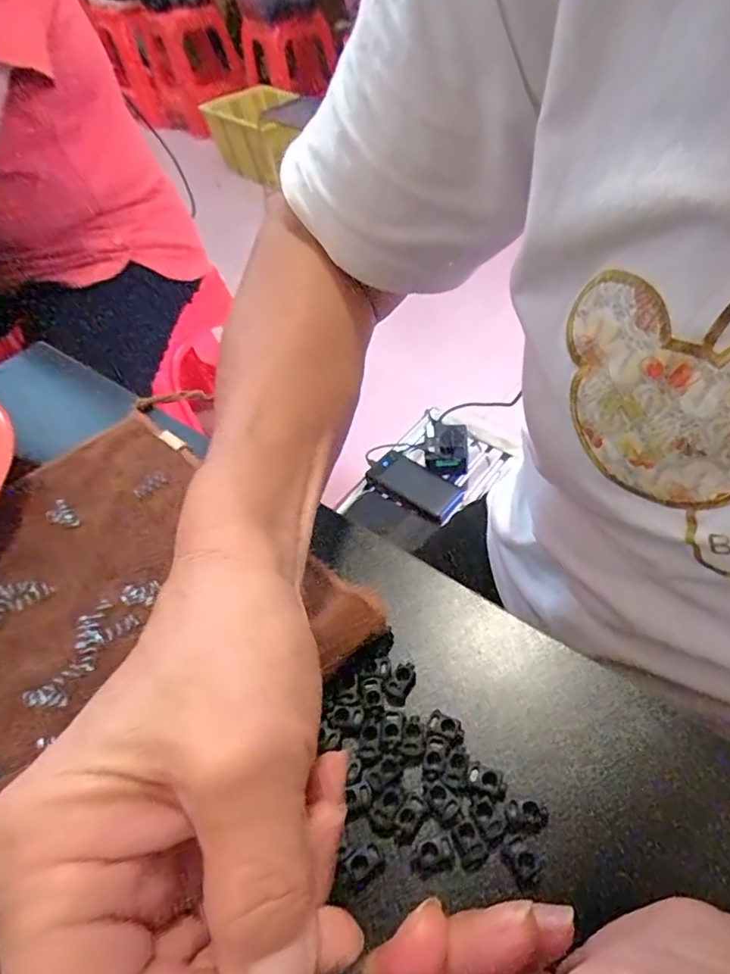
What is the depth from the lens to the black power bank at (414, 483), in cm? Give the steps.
Edges: (374, 462), (455, 510)
True size across the view ≈ 15.8 cm
Apparent size = sqrt((455 - 374)^2 + (510 - 462)^2) = 94 px
Focal length ≈ 520 px
Depth = focal length * true size / apparent size = 520 * 15.8 / 94 = 87.4 cm
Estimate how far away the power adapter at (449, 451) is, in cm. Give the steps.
Edges: (446, 423), (446, 480)
True size across the view ≈ 10.0 cm
Apparent size = 480 - 423 = 57 px
Depth = focal length * true size / apparent size = 520 * 10.0 / 57 = 91.2 cm
